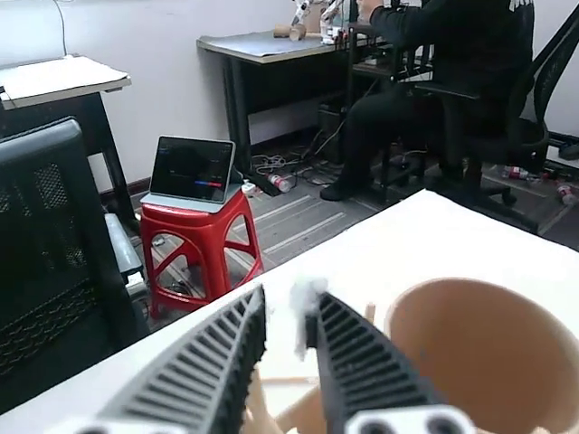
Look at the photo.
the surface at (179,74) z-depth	1.97 m
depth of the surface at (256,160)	2.37 m
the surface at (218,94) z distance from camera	2.11 m
